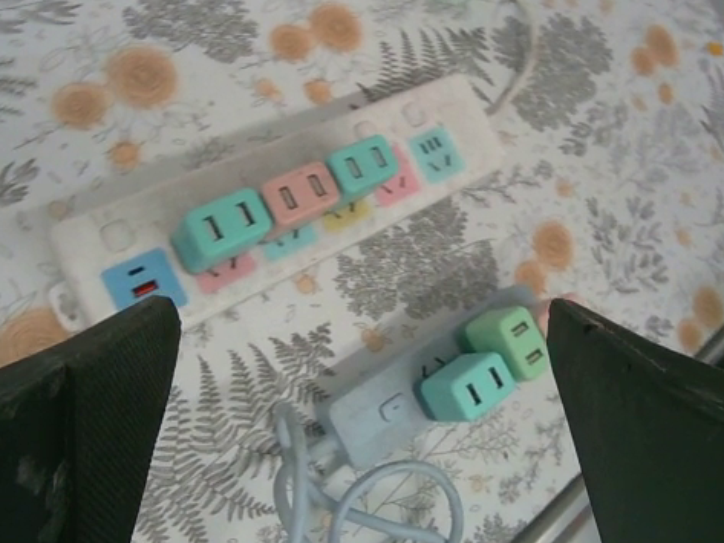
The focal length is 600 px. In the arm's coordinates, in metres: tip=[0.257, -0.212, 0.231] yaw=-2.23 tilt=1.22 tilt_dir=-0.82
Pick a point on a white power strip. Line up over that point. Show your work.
White power strip: pixel (114, 251)
Where the gripper would land: (203, 377)
Error right in the picture ≈ -0.057 m
Error up in the picture ≈ 0.059 m
Picture right, in the arm's axes = (cos(yaw), sin(yaw)) = (cos(-2.23), sin(-2.23)) = (-0.612, -0.790)
Picture up, in the arm's axes = (-sin(yaw), cos(yaw)) = (0.790, -0.612)
Move = error right × picture right + error up × picture up = -0.057 × (-0.612, -0.790) + 0.059 × (0.790, -0.612) = (0.081, 0.009) m
Target = tip + move = (0.257, -0.212) + (0.081, 0.009) = (0.338, -0.203) m
Distance to move = √(0.081² + 0.009²) = 0.081 m
Lined up before moving (within 0.02 m)? 0.081 ≥ 0.02, so no
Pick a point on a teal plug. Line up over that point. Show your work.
Teal plug: pixel (472, 384)
Where the gripper would land: (203, 377)
Error right in the picture ≈ 0.135 m
Error up in the picture ≈ -0.004 m
Picture right, in the arm's axes = (cos(yaw), sin(yaw)) = (cos(-2.23), sin(-2.23)) = (-0.612, -0.790)
Picture up, in the arm's axes = (-sin(yaw), cos(yaw)) = (0.790, -0.612)
Move = error right × picture right + error up × picture up = 0.135 × (-0.612, -0.790) + (-0.004) × (0.790, -0.612) = (-0.086, -0.104) m
Target = tip + move = (0.257, -0.212) + (-0.086, -0.104) = (0.171, -0.316) m
Distance to move = √((-0.086)² + (-0.104)²) = 0.135 m
Lined up before moving (within 0.02 m)? 0.135 ≥ 0.02, so no
